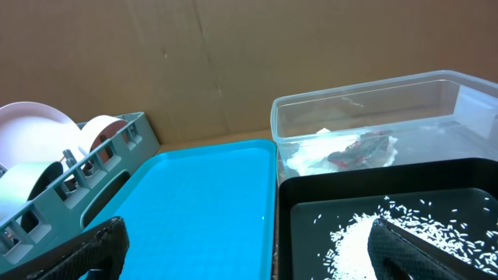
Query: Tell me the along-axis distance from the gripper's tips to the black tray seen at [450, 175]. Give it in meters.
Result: 0.204 meters
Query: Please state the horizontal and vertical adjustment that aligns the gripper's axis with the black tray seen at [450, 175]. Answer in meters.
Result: 0.261 meters to the right; 0.105 meters down
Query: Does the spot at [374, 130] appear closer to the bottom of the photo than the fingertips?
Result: no
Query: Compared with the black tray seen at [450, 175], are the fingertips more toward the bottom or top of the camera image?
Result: bottom
